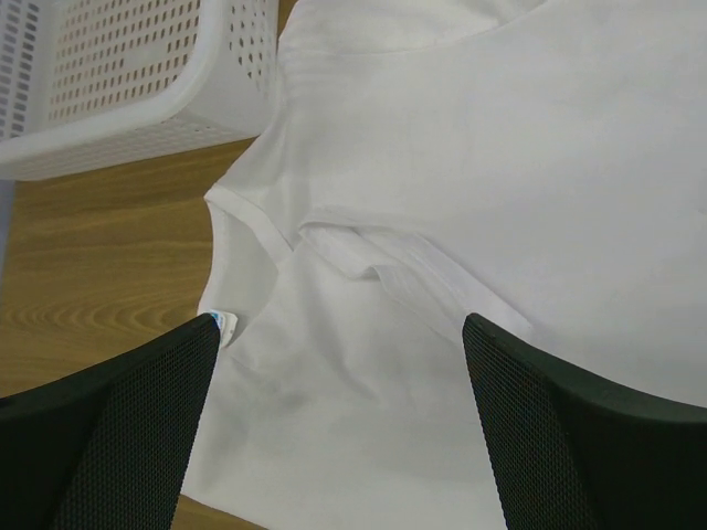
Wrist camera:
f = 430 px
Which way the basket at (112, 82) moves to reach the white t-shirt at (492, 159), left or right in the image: right.
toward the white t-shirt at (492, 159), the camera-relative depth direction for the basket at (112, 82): closer
